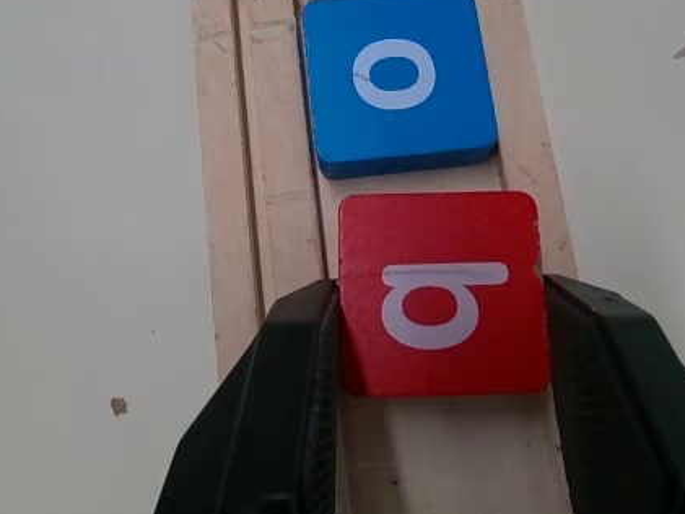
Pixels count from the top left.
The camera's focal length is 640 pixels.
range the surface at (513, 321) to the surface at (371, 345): 21 millimetres
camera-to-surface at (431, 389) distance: 91 millimetres
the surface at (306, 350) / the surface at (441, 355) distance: 25 millimetres
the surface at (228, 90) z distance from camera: 120 millimetres
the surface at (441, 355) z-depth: 92 millimetres
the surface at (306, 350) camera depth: 75 millimetres
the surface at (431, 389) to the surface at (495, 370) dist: 10 millimetres
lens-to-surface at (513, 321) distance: 93 millimetres
